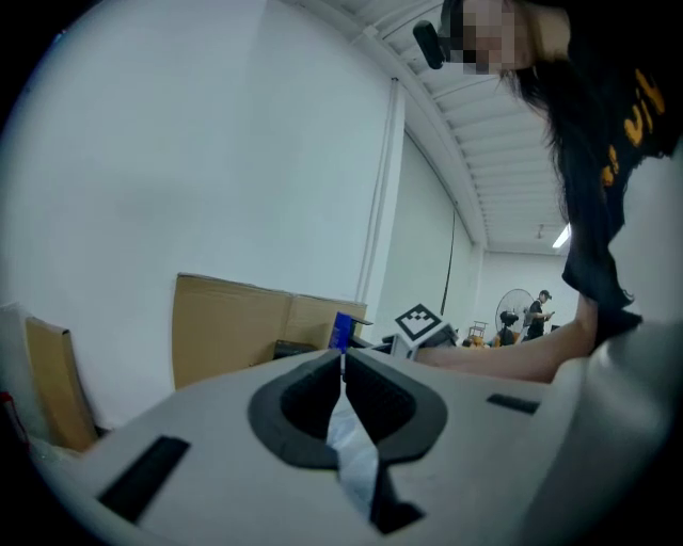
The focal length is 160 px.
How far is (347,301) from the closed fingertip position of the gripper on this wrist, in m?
0.473

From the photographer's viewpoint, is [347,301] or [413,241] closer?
[347,301]

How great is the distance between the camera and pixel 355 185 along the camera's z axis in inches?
23.66

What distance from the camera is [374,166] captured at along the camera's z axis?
2.179 feet

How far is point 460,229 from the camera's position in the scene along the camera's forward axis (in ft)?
7.590

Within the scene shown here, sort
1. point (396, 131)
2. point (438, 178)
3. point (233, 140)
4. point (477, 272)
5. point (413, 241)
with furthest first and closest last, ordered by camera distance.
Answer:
point (477, 272) > point (438, 178) > point (413, 241) > point (396, 131) > point (233, 140)

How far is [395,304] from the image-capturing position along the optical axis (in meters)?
1.163

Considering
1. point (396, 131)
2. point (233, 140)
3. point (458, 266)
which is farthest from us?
point (458, 266)

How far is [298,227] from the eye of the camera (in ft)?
1.533

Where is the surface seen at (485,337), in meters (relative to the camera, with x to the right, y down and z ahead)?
(3.152, 1.466, 2.736)

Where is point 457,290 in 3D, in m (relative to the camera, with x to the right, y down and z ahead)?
(1.915, 0.318, 2.360)

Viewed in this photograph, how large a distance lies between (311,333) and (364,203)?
53.8cm

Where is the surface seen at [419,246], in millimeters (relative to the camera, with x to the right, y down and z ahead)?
(683, -221, 1342)

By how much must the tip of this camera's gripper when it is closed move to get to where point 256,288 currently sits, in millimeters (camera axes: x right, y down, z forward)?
(-235, -9, 282)

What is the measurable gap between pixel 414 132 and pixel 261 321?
1.908 meters

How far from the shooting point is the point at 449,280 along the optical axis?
2.023 metres

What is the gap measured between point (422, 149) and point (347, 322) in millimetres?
1844

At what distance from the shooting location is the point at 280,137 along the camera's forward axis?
39.4 cm

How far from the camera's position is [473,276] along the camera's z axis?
299.4 centimetres

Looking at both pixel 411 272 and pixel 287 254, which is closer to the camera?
pixel 287 254

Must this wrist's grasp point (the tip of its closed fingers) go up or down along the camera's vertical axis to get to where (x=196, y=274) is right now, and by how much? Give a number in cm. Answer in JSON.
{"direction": "up", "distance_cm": 4.7}

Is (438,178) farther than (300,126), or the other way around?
(438,178)

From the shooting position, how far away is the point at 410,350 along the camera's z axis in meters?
0.187

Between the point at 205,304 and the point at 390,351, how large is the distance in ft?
1.342

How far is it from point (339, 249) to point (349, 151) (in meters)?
0.411

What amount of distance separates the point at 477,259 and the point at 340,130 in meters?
3.939

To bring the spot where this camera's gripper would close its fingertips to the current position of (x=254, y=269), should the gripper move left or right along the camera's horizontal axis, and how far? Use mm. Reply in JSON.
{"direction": "left", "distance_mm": 242}
